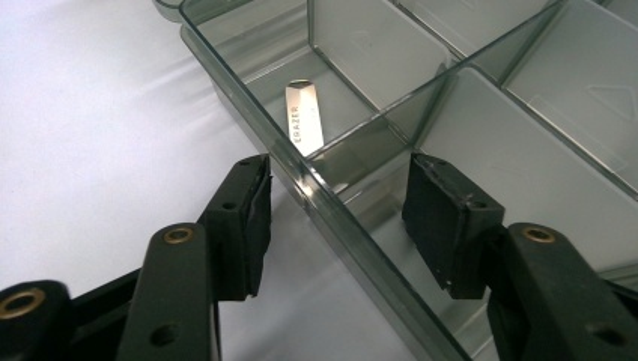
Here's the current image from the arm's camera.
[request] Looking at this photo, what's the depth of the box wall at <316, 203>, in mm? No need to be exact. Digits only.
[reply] 77
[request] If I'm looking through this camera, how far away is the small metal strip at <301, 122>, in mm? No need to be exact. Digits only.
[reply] 119
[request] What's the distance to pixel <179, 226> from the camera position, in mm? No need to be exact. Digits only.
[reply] 63
